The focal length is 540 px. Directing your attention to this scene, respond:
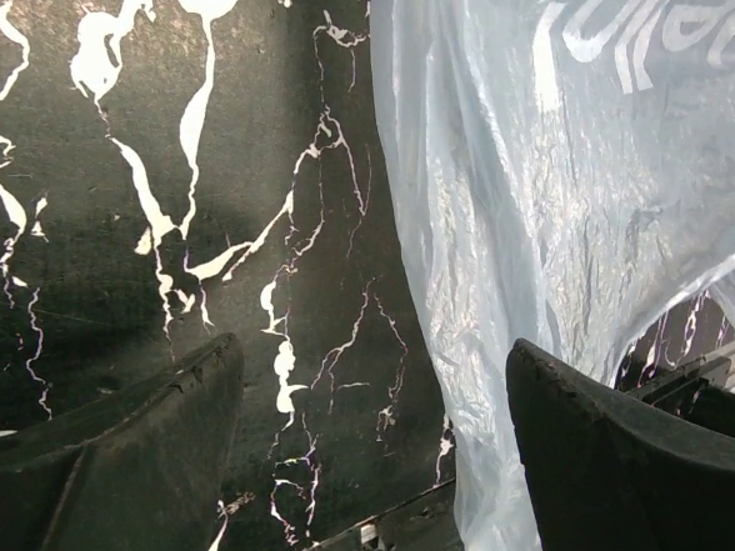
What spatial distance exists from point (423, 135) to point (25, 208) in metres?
0.110

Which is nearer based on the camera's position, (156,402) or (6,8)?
(156,402)

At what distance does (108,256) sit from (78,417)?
0.233 ft

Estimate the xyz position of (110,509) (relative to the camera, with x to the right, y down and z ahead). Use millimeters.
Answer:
(-37, 34, 77)

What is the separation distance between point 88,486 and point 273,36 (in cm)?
13.6

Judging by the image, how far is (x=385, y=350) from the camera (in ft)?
0.749

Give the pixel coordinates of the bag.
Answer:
(611, 191)

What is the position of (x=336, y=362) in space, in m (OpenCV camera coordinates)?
(-0.012, 0.034, 0.213)

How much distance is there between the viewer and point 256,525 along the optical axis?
20.7cm

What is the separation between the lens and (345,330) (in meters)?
0.211

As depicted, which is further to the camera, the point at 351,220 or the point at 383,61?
the point at 351,220

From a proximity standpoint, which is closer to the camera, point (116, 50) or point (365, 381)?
point (116, 50)

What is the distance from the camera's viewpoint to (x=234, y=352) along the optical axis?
14.1 cm

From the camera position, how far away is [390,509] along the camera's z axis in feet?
0.846

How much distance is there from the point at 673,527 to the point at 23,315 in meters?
0.148

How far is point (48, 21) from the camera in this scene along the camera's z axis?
0.128m

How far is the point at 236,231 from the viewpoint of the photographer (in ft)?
0.563

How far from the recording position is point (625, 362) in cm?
39.2
